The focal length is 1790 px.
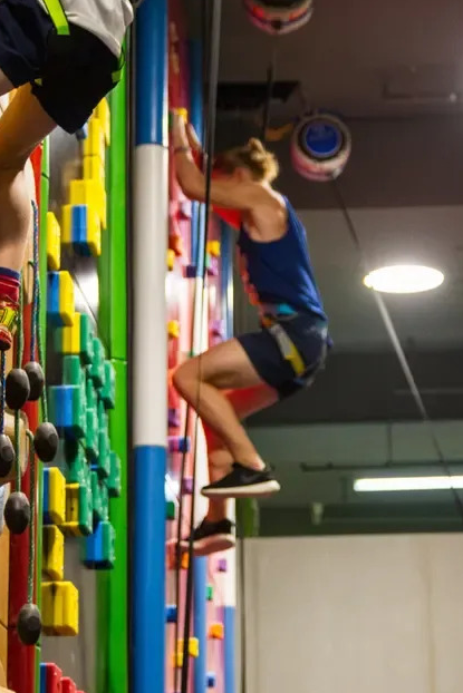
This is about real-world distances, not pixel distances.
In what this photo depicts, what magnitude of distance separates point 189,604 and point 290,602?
28.4 feet

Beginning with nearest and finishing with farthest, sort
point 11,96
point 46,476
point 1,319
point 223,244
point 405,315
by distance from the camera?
point 1,319, point 11,96, point 46,476, point 223,244, point 405,315

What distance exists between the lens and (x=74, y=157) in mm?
4608

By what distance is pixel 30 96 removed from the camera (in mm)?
2866

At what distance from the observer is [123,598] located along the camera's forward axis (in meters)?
5.34

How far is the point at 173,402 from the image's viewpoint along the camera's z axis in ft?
20.5

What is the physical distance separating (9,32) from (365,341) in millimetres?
9428

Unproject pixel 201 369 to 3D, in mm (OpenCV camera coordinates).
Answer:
(-96, 73, 5727)

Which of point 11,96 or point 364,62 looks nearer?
point 11,96

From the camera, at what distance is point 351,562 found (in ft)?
38.3

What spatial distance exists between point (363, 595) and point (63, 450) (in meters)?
7.48

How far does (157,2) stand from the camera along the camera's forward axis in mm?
5954

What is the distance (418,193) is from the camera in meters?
9.13

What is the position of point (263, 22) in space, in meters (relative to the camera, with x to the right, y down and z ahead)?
(0.13, -1.28, 7.06)

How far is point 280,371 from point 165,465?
50cm

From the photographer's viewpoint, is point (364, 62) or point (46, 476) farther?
point (364, 62)

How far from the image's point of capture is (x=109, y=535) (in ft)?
15.9

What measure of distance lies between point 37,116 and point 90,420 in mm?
1777

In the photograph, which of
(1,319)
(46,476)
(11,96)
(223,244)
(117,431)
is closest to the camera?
(1,319)

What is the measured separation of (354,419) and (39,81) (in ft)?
30.6

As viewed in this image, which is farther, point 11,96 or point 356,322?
point 356,322

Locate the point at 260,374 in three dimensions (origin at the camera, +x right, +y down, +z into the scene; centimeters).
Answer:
(9, 9, 581)

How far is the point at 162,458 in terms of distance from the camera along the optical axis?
5.55 m
